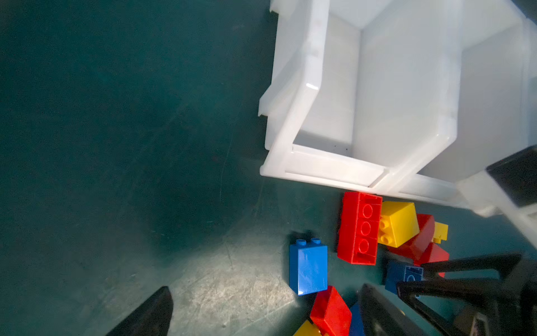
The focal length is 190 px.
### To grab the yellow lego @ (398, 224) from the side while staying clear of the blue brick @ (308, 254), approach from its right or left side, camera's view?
right

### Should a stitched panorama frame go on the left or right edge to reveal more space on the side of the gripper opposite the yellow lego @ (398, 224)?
left

